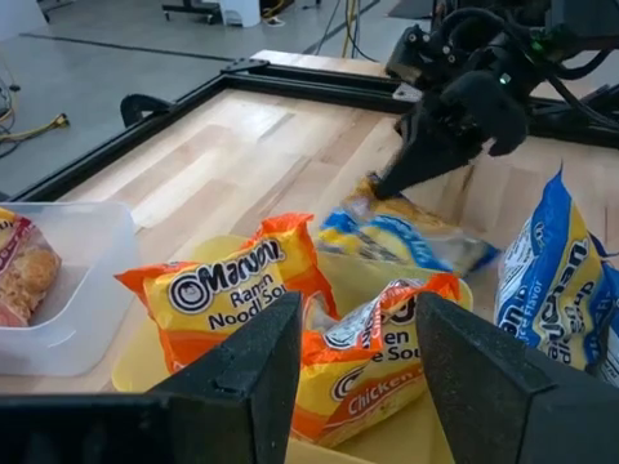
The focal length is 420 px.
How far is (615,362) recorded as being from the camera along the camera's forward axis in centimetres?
18.9

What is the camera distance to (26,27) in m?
4.047

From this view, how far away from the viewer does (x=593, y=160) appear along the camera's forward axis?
459 mm

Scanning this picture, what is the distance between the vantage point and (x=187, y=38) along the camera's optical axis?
146.68 inches

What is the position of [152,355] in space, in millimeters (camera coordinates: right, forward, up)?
(-92, 246, -72)

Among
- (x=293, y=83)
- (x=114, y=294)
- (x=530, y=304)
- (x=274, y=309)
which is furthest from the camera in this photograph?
(x=293, y=83)

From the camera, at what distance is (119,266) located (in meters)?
0.324

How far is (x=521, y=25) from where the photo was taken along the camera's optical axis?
1.028ft

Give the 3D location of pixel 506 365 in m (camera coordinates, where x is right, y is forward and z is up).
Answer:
(0.031, 0.065, -0.021)

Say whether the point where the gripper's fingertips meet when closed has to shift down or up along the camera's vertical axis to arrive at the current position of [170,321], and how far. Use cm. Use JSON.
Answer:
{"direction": "down", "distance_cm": 2.8}

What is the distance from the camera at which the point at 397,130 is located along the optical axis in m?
0.428

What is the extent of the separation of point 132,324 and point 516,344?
315 millimetres

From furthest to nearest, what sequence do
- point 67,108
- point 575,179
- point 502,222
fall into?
point 67,108
point 575,179
point 502,222

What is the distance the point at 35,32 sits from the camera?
4131mm

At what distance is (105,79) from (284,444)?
3550mm

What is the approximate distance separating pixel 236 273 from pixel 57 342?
133 millimetres

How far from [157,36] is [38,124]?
1.673 m

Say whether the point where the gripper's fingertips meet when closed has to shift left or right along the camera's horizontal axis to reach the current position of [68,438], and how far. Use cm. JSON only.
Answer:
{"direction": "left", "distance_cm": 3.4}

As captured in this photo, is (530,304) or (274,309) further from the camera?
(530,304)

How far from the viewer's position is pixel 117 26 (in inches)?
162.34

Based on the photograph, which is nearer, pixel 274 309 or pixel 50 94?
pixel 274 309

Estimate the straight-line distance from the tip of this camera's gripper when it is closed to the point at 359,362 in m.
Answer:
0.085

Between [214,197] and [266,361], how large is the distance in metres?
0.400

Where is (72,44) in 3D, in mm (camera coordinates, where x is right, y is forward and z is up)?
(-2106, 3768, 1670)

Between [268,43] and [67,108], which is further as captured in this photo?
[268,43]

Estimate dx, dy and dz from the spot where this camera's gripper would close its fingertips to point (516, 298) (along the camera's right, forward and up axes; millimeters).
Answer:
(79, 73, -9)

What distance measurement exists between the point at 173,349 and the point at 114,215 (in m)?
0.174
